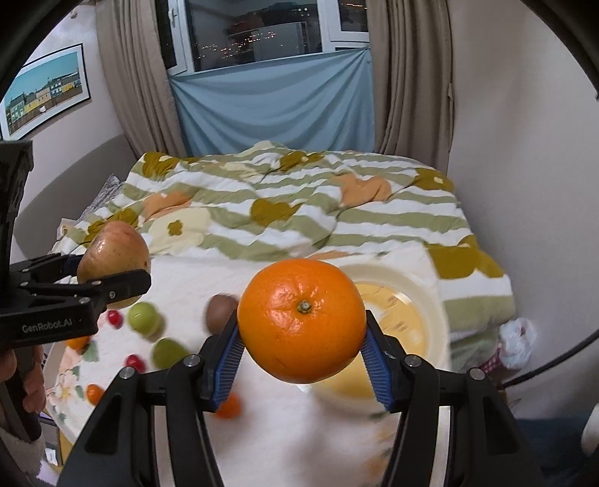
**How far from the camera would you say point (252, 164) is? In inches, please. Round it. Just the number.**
42

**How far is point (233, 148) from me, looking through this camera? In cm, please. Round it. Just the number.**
149

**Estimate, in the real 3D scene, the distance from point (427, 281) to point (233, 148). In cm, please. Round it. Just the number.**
154

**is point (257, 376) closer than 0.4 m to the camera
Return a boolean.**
True

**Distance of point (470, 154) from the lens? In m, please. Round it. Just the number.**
0.80

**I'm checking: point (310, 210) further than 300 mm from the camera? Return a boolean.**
True

